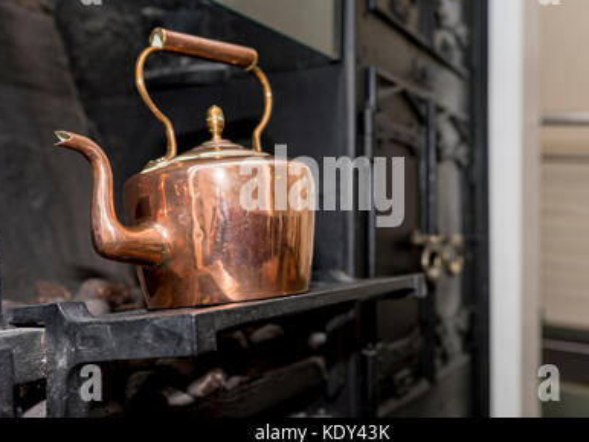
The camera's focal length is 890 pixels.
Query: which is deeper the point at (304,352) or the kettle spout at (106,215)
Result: The point at (304,352).
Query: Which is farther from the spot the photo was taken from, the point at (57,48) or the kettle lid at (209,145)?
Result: The point at (57,48).
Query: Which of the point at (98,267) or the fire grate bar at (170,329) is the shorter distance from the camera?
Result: The fire grate bar at (170,329).
